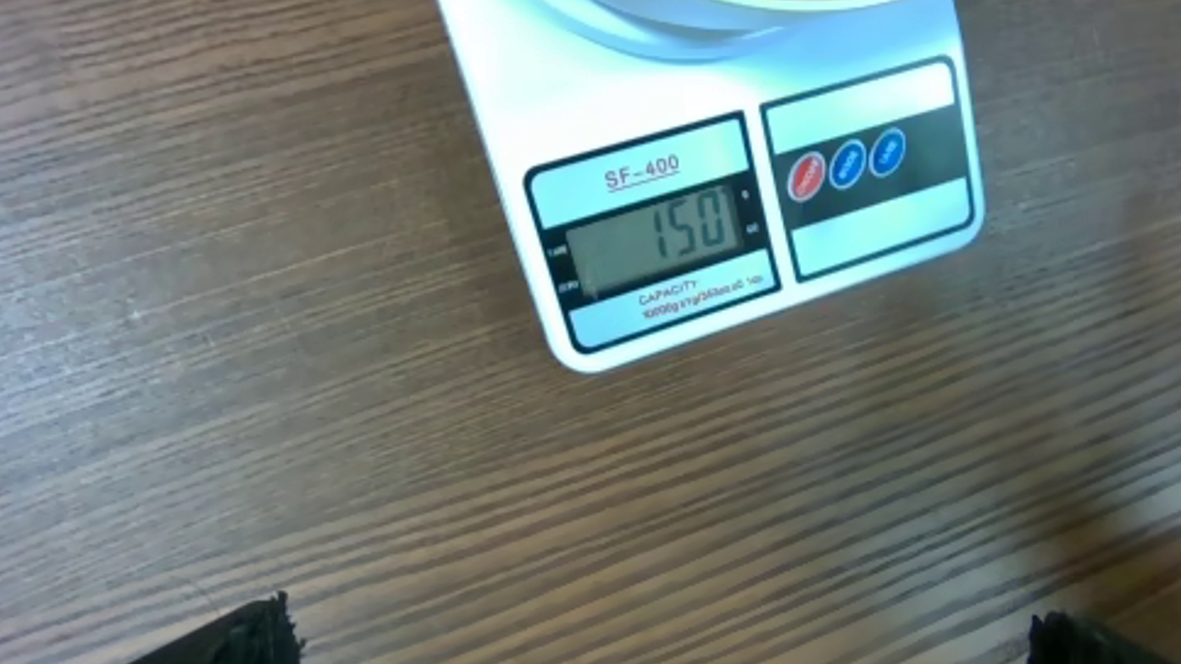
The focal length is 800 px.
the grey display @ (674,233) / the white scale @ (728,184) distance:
2 cm
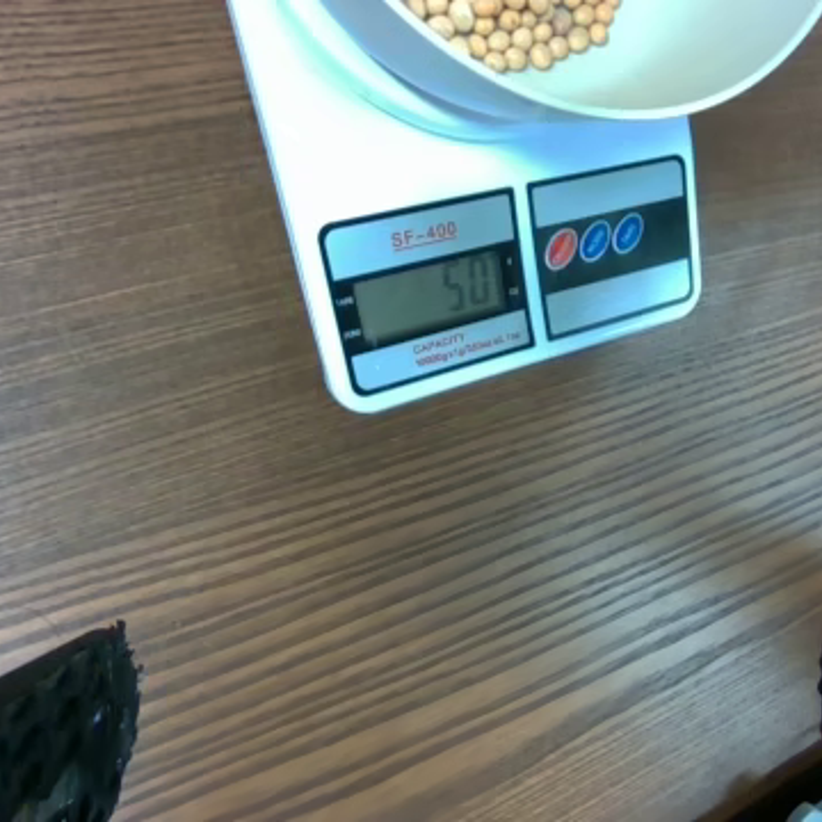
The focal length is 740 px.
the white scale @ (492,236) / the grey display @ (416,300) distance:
3 cm
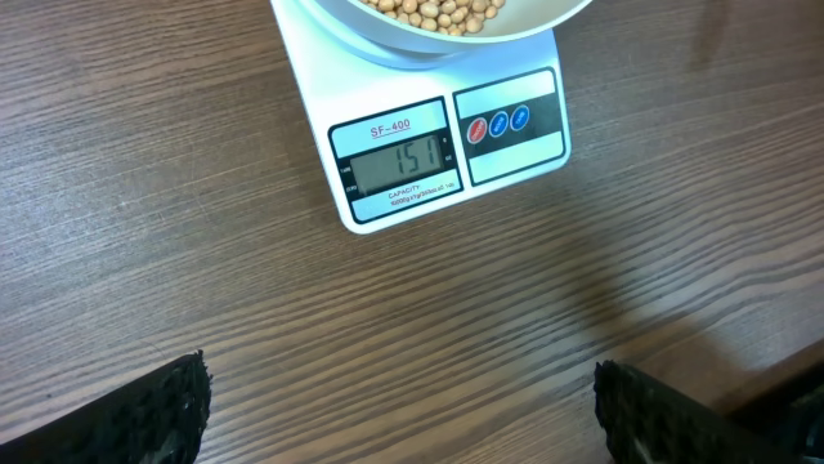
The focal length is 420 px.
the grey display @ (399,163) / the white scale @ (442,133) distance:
3 cm
